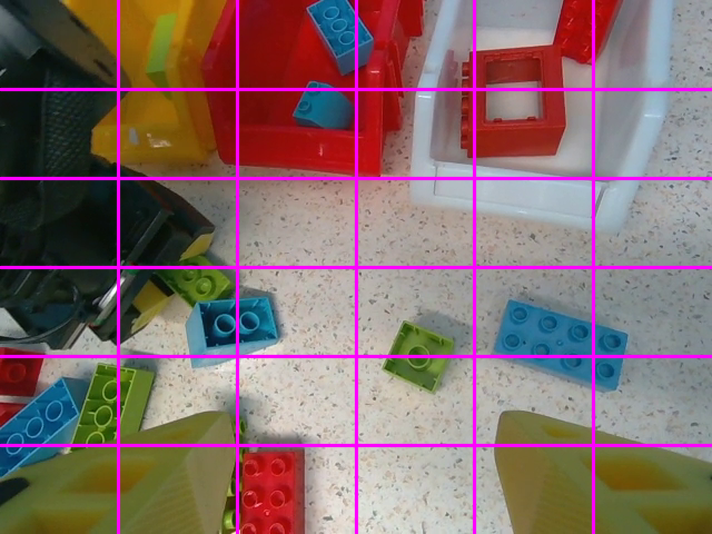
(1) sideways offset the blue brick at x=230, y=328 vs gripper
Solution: Left 8 cm
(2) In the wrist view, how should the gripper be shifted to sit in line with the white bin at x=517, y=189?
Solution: Right 9 cm, then up 0 cm
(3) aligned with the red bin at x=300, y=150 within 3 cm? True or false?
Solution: False
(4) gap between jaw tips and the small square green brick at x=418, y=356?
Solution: 16 cm
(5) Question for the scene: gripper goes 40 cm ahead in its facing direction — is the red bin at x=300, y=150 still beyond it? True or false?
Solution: False
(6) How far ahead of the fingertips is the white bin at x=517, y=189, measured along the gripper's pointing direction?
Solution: 17 cm
